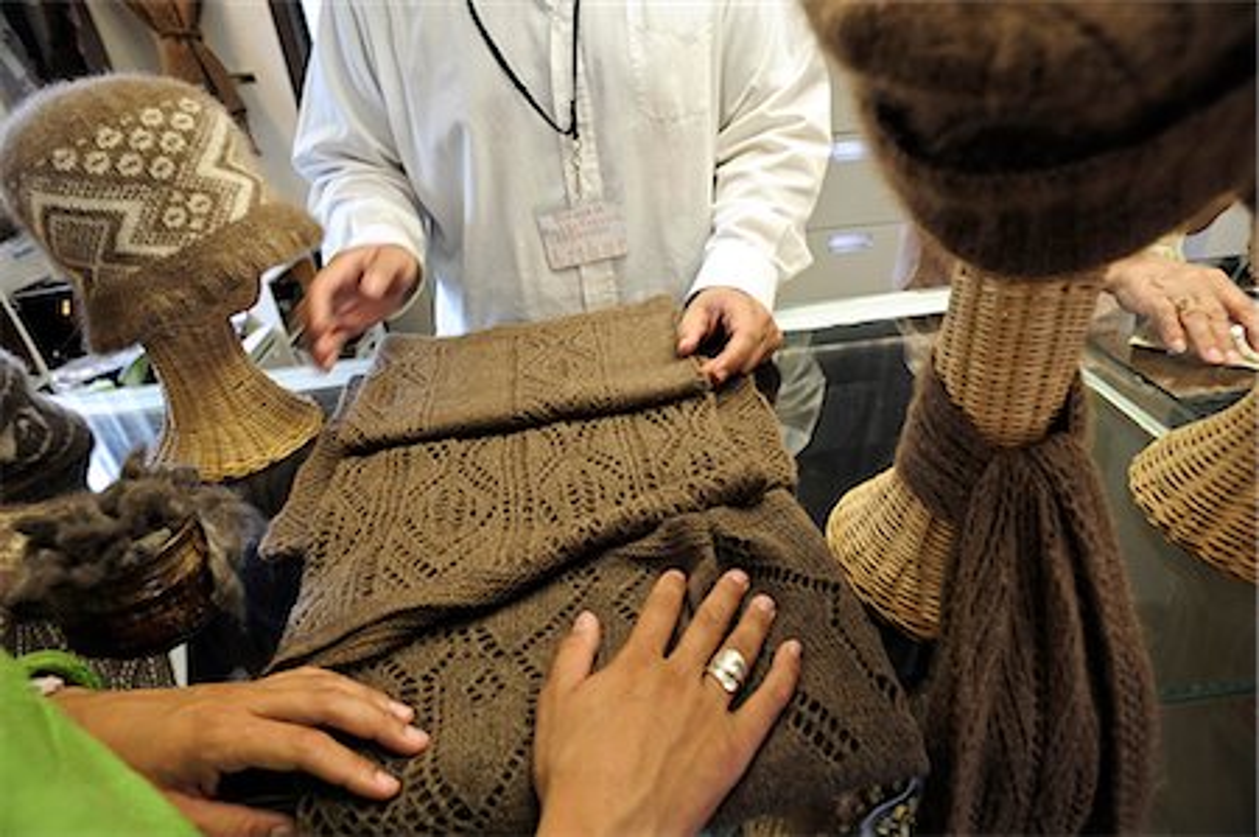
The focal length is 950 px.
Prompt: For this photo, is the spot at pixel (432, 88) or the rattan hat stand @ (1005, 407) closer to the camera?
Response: the rattan hat stand @ (1005, 407)

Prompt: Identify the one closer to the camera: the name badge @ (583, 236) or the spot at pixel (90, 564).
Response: the spot at pixel (90, 564)

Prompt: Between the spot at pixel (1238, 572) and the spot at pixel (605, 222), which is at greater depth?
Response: the spot at pixel (605, 222)

